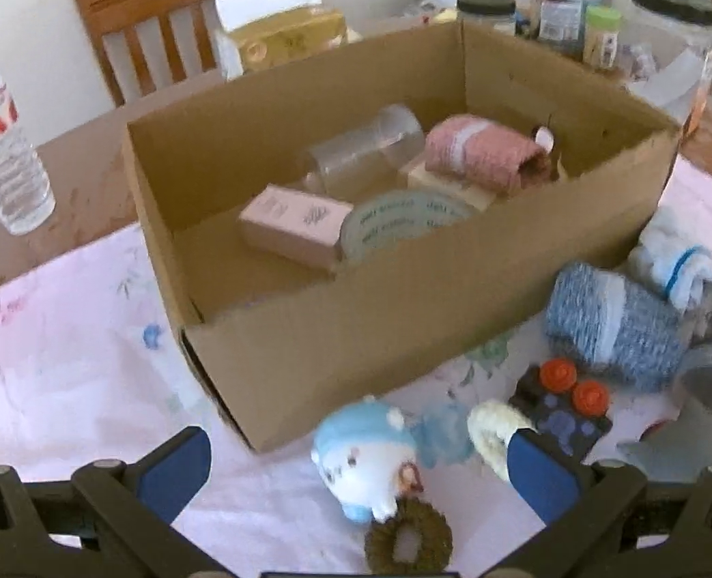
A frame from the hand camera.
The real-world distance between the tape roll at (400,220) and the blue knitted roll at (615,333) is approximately 15.2 cm.
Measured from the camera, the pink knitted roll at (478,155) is 31.5 cm away.
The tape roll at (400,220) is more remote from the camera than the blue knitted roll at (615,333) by 8.9 cm.
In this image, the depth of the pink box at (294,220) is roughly 33.2 cm.
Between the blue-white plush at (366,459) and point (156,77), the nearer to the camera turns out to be the blue-white plush at (366,459).
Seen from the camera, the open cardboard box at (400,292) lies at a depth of 20.8 cm.
